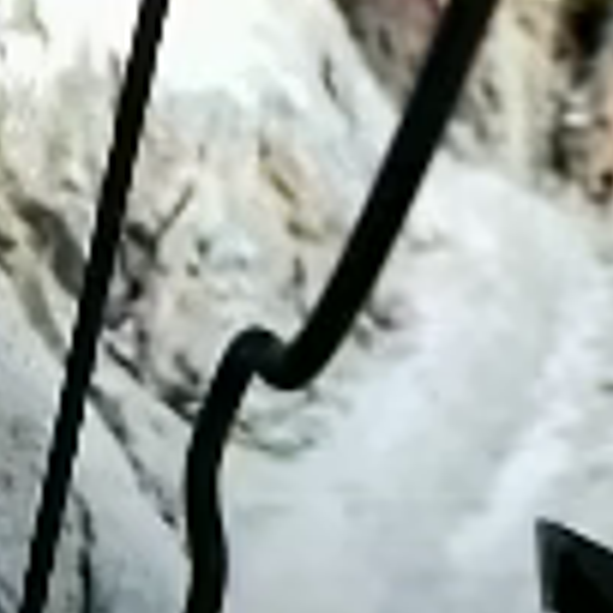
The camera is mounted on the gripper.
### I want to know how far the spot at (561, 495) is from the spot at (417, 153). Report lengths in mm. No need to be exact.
around 64 mm

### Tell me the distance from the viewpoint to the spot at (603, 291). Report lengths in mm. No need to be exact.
around 243 mm

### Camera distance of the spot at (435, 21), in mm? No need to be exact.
around 239 mm

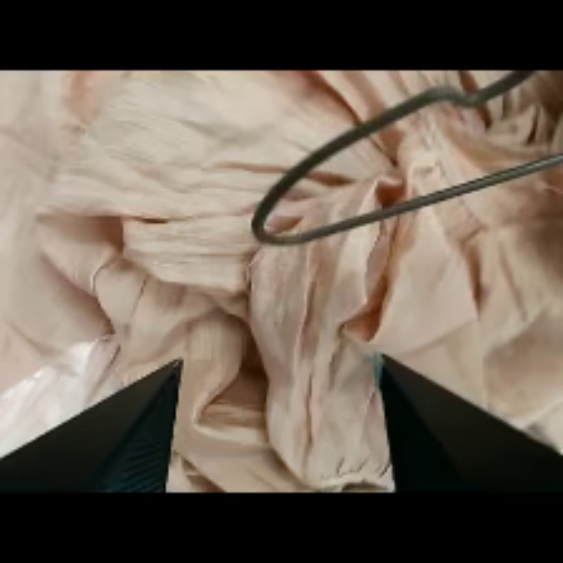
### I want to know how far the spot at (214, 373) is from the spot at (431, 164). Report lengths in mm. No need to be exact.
around 178 mm

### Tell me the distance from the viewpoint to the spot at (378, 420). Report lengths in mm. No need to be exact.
around 330 mm

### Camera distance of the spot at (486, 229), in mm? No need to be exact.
around 364 mm

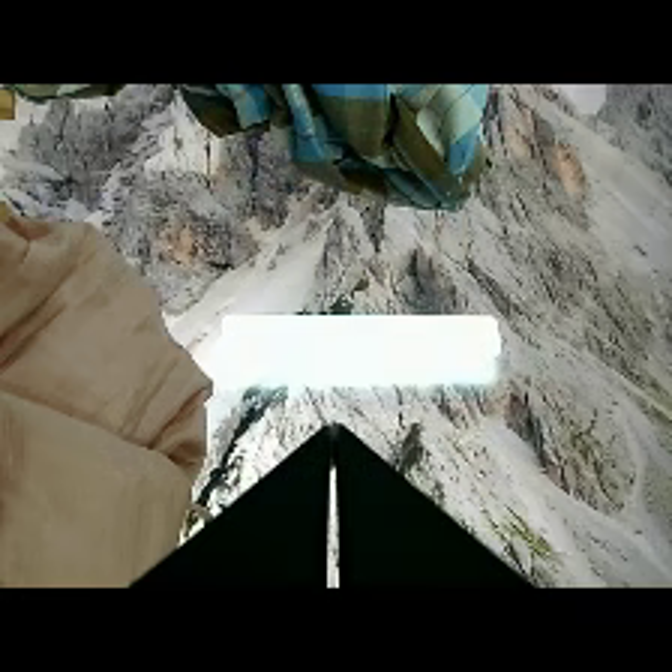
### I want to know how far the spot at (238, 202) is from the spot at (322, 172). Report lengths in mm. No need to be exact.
around 72 mm

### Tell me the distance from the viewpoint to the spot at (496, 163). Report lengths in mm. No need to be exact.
around 654 mm

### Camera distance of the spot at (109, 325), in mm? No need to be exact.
around 505 mm

